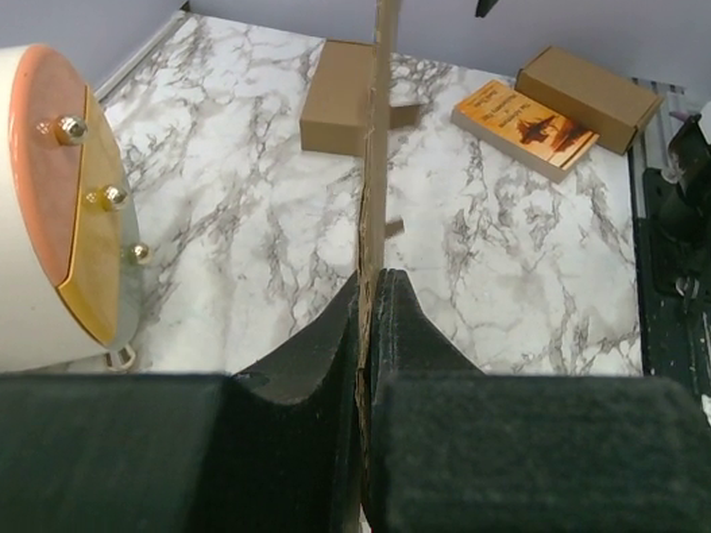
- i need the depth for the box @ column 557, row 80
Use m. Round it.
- approx. 0.74 meters
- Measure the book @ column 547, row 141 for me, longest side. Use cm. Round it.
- approx. 18 centimeters
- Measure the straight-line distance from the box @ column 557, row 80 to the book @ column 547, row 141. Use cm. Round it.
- approx. 10 centimeters
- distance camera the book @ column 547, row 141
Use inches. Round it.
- approx. 28 inches
